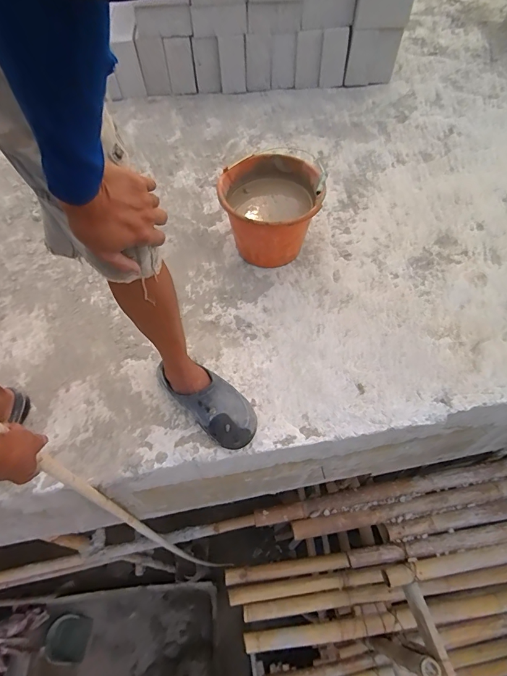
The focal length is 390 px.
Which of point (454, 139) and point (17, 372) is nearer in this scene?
point (17, 372)

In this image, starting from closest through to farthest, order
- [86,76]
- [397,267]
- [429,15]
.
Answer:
[86,76]
[397,267]
[429,15]

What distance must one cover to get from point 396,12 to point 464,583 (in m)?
2.279

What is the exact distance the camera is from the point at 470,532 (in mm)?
1281

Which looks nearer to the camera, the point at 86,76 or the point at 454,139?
the point at 86,76

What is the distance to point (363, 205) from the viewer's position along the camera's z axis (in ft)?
4.020

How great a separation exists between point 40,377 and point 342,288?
79.6cm

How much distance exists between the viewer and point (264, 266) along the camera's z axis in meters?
1.077

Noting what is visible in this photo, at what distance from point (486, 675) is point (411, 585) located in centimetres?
133.5

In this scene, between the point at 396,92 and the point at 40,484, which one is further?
the point at 396,92

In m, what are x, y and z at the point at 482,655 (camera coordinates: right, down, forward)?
(1.194, 1.658, 2.036)

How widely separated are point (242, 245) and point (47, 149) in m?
0.722

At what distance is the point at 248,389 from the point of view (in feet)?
3.003

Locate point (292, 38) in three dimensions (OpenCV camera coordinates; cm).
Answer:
(14.6, -111.3, 144.8)

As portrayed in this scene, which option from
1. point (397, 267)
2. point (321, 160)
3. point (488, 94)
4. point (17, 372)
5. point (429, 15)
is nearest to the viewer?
point (17, 372)

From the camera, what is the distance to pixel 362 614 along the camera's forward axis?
160.2 centimetres

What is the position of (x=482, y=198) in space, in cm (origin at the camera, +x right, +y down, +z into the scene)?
(73.7, -44.9, 125.7)

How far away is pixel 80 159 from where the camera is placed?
35.3cm

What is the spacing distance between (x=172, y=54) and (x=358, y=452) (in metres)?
1.533

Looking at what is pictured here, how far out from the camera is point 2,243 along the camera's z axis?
1.130m

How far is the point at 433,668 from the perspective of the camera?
1.125m

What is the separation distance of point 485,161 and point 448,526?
124.0 centimetres

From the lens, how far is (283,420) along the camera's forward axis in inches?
34.57
